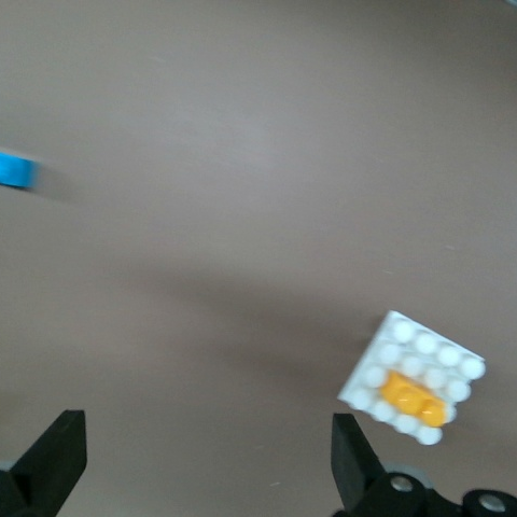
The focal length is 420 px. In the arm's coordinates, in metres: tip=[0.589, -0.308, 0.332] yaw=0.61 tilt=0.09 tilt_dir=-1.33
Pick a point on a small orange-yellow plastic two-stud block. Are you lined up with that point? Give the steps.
Small orange-yellow plastic two-stud block: pixel (404, 393)
Spot straight below the gripper: (237, 266)
Offset right in the picture ≈ 0.186 m
Offset up in the picture ≈ -0.137 m
Picture right, in the arm's axes = (cos(yaw), sin(yaw)) = (cos(0.61), sin(0.61)) = (0.820, 0.573)
Picture up, in the arm's axes = (-sin(yaw), cos(yaw)) = (-0.573, 0.820)
Move = offset right × picture right + offset up × picture up = 0.186 × (0.820, 0.573) + (-0.137) × (-0.573, 0.820) = (0.231, -0.006) m
Goal = tip + move = (0.589, -0.308) + (0.231, -0.006) = (0.820, -0.314) m
Length of the move = √(0.231² + (-0.006)²) = 0.231 m
Lined up (within 0.02 m)? 0.231 ≥ 0.02, so no
